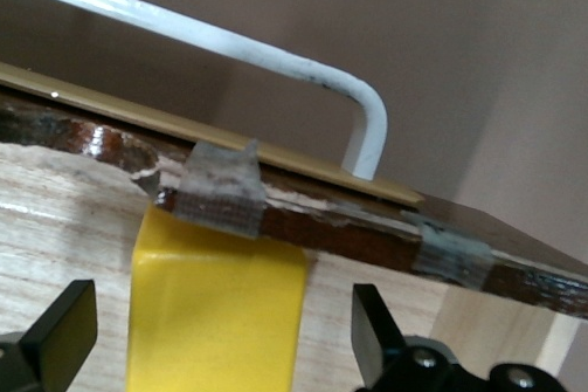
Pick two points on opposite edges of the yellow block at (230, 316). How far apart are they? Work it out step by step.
Physical size: about 5.0 cm
Edge pixels: (131, 303), (298, 326)
Size in the image = sqrt((298 - 131)^2 + (326 - 303)^2) = 169 px
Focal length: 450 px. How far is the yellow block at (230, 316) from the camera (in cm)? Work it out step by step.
Depth = focal length * physical size / size in the image = 450 * 5.0 / 169 = 13.3 cm
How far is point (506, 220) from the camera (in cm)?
31.9
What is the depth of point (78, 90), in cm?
13.5
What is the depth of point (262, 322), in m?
0.134
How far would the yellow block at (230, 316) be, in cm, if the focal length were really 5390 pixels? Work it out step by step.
Depth = focal length * physical size / size in the image = 5390 * 5.0 / 169 = 159.5 cm
